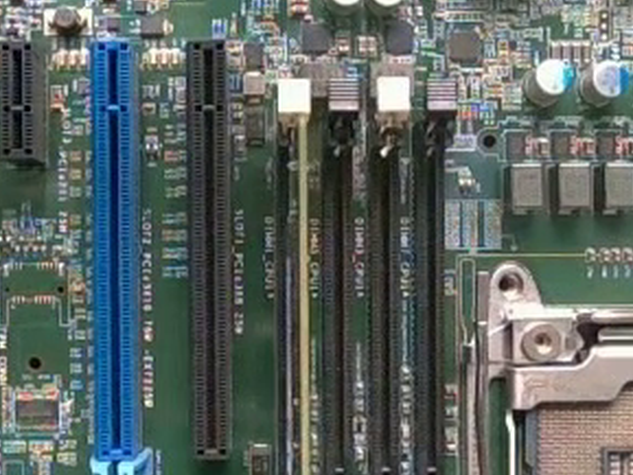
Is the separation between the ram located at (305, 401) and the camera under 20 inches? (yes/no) yes
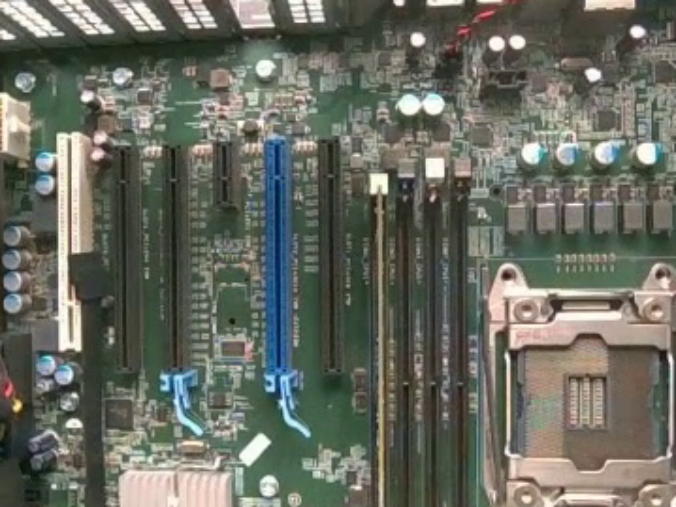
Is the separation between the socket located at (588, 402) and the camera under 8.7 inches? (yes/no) no
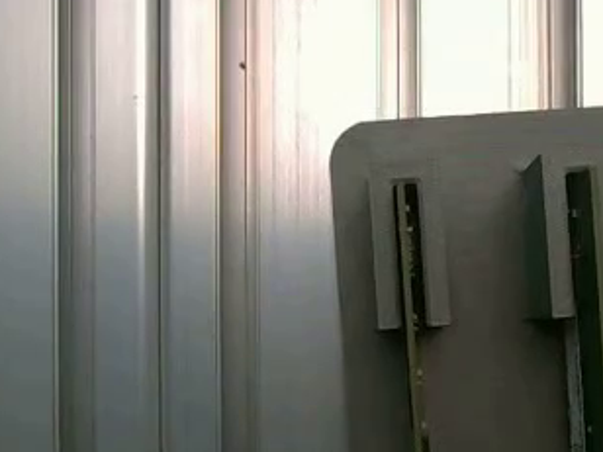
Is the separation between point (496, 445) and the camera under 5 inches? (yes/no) no
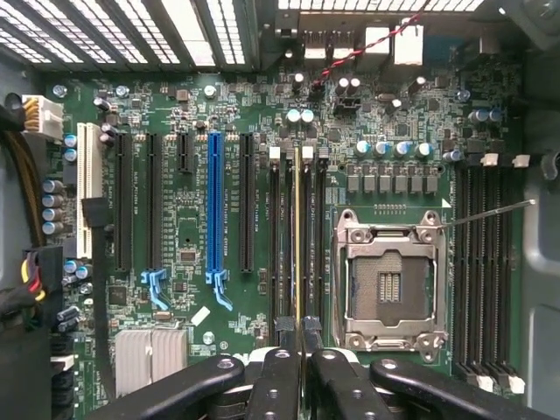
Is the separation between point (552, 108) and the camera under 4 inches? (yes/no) no
